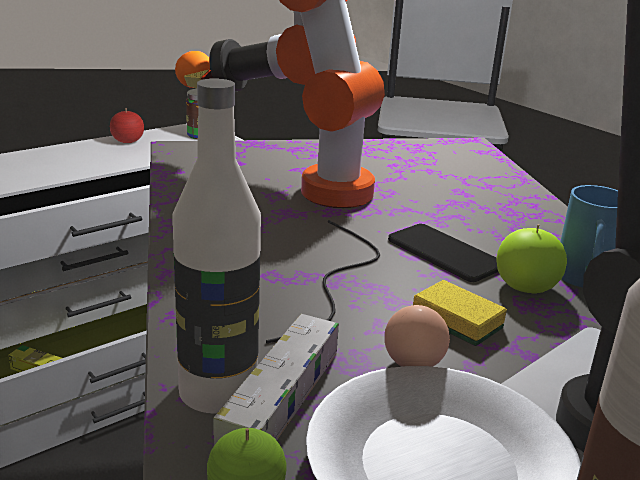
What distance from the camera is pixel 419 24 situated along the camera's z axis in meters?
2.72

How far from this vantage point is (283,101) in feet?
14.42

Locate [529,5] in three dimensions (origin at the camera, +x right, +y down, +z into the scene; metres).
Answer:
(1.237, -1.385, 4.392)

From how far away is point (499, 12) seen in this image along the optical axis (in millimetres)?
2672

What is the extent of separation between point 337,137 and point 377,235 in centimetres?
16.6

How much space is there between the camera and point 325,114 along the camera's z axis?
1089 mm

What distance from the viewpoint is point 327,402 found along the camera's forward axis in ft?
2.23

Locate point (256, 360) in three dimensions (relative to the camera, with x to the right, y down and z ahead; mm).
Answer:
(-60, 114, 703)

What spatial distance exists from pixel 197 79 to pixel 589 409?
0.79m

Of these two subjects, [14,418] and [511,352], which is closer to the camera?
[511,352]

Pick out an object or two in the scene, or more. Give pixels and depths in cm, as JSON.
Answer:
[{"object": "mug", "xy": [588, 228], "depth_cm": 92.0}]

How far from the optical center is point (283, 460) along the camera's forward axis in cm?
58.4

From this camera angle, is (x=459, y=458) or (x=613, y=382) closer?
(x=613, y=382)

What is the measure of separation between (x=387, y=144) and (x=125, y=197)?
1.867 ft

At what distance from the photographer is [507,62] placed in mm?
4610

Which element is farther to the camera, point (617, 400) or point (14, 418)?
point (14, 418)

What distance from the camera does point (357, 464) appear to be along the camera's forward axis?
633 millimetres

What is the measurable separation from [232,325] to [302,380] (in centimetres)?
9.2
